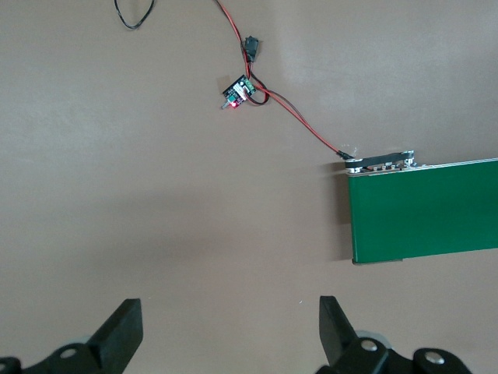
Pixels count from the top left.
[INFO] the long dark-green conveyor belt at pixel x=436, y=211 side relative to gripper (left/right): right
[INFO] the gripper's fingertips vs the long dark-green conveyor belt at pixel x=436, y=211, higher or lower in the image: lower
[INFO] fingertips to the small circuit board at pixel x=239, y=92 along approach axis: 370mm
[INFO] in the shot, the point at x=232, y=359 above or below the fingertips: below
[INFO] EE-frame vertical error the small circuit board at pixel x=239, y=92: up: 198mm
